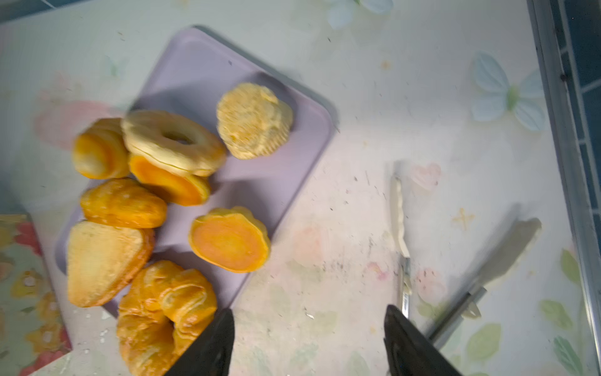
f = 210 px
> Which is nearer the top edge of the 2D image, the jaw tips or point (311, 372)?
the jaw tips
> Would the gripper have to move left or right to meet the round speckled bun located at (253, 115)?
left
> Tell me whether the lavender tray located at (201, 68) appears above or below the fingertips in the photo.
above
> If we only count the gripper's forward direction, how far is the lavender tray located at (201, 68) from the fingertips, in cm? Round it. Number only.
29
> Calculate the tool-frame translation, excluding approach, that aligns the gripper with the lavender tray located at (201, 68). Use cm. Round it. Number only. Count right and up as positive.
[-15, 11]
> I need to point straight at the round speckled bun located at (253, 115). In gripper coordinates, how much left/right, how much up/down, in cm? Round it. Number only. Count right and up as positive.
[-6, 6]
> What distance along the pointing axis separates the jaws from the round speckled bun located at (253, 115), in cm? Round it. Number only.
19
